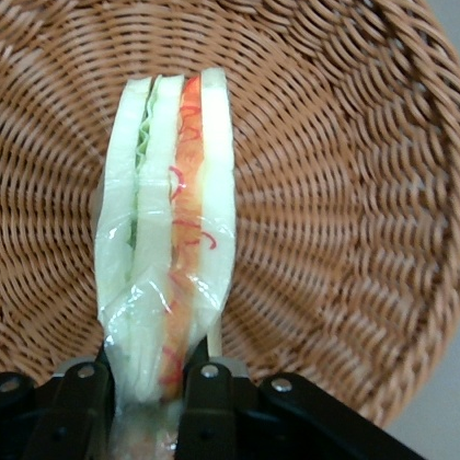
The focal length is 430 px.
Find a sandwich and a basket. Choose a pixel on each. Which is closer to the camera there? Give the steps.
Sandwich: at (164, 253), depth ≈ 13.9 cm
Basket: at (365, 153), depth ≈ 21.7 cm
Comparison: 13.9 < 21.7
Closer to the camera: sandwich
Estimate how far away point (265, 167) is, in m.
0.221
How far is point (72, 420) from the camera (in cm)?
9.0
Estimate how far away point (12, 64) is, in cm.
21.7
